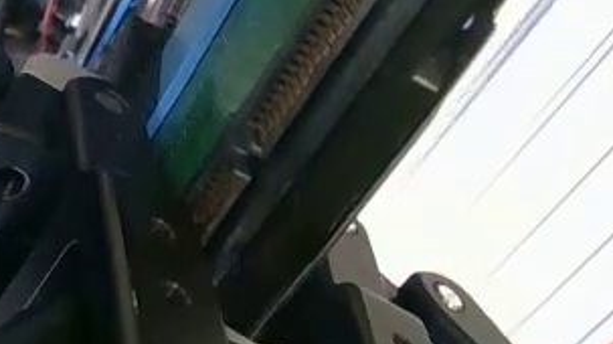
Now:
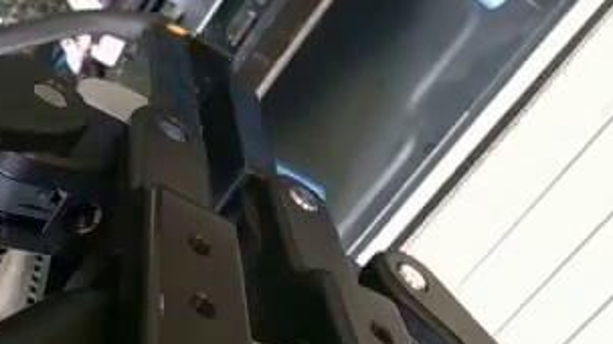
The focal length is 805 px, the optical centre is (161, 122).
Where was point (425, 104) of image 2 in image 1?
hidden
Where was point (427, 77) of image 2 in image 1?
out of view
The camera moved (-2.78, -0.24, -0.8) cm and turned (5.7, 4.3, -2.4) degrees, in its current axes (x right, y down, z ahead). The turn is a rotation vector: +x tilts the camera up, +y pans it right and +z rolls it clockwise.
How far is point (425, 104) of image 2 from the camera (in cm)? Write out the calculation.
Same point in image 1: hidden, so can't triangulate
Depth ~ 23.1 cm
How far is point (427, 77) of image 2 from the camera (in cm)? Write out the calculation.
Same point in image 1: out of view, so can't triangulate
Depth ~ 23.8 cm
